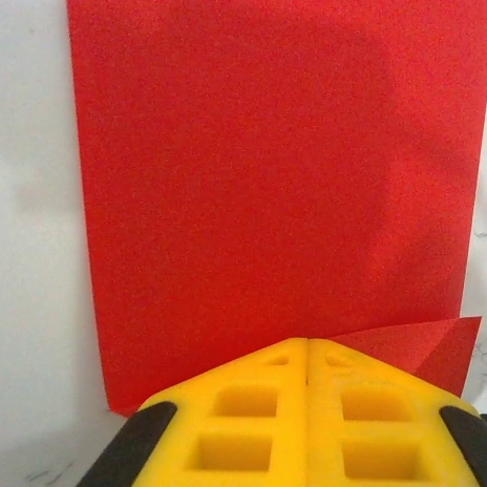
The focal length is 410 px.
Measured left/right from the fingertips, the red paper near x=279, y=134 sits 0.006m left.
The approach depth from the fingertips to the red paper near x=279, y=134 is about 0.011m.
The gripper, to aim squarely at the red paper near x=279, y=134, must move in the image up.
